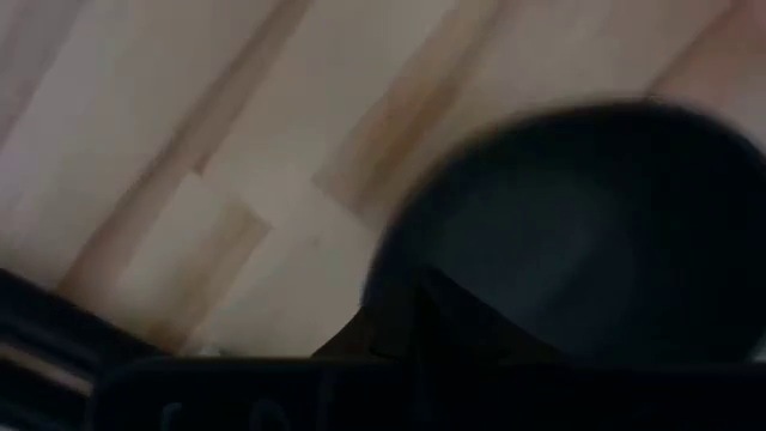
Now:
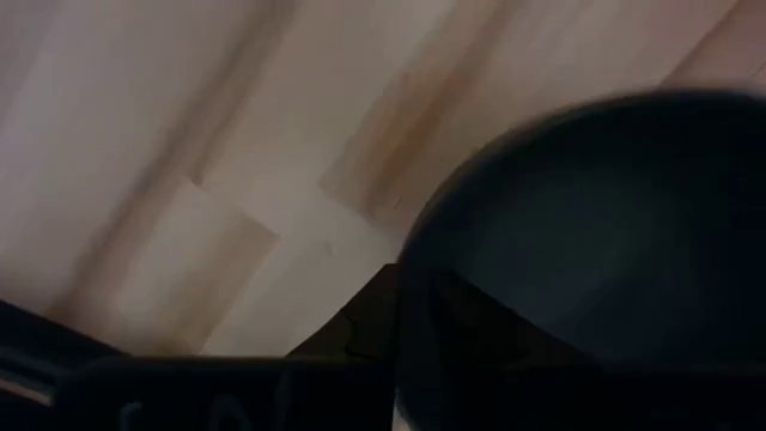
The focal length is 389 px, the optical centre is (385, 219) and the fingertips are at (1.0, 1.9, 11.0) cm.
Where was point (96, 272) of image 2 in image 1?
[100, 253]
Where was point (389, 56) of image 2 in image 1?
[389, 57]
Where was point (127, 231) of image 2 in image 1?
[132, 217]
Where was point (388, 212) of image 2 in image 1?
[376, 211]
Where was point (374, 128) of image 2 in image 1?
[366, 132]
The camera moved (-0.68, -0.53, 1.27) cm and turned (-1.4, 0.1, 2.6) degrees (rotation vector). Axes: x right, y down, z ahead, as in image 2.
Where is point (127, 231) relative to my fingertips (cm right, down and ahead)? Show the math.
Match in image 1: (132, 217)
Lens distortion: small
Without the rotation = (132, 217) rotated by (1.4, -0.1, -2.6) degrees = (131, 219)
Disparity in y = 219 - 231 = -12 px
Pixels from centre = 219 - 219 = 0 px
Depth = (focal length × move down - pixels from centre × move ahead) / disparity = (389 × (-0.53) - 0 × 1.27) / (-12) = (-206.17 - 0) / (-12) = -206.17 / (-12) = 17.2 cm
Right of the camera ≈ -11.6 cm
Down from the camera ≈ 0.5 cm
Offset = (right, down, depth) - fingertips = (-11.6, 0.5, 17.2) - (1.0, 1.9, 11.0) = (-12.6, -1.4, 6.2) cm
Is that point where the fingertips would close? no
